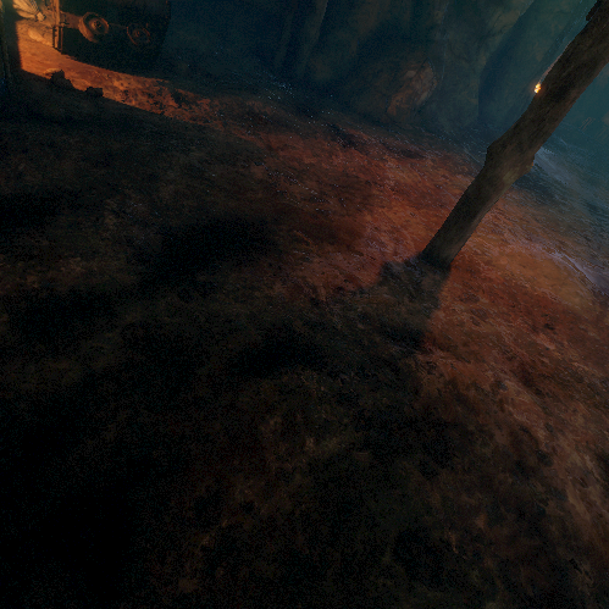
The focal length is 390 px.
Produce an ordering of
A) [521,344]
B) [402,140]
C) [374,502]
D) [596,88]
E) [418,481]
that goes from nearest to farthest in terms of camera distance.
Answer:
[374,502] < [418,481] < [521,344] < [402,140] < [596,88]

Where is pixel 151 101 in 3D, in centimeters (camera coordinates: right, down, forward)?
(-216, -286, 533)

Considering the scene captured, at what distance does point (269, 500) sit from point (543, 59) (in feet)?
47.5

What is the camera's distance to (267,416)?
246cm

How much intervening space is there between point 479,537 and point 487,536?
0.08 m

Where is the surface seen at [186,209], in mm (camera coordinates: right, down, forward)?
(-1190, -953, 3815)

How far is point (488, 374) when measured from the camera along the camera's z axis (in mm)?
3693

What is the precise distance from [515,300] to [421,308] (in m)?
1.62

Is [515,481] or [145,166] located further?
[145,166]

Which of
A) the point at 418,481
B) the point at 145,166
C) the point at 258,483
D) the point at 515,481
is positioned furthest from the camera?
the point at 145,166

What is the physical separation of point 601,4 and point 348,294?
3182mm

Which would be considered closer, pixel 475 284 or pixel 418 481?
pixel 418 481

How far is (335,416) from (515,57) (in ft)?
44.1

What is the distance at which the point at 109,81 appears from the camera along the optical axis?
209 inches

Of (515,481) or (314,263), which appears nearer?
(515,481)

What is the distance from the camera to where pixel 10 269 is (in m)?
2.52

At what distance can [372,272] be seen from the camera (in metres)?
4.35

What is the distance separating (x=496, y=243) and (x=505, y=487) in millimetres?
4041

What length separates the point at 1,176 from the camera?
3.12 meters

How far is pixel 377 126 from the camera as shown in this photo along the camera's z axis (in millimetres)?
8218

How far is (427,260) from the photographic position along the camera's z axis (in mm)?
4919

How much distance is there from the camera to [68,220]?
3.07 m

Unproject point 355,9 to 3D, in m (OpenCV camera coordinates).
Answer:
(1.08, -6.36, 8.38)
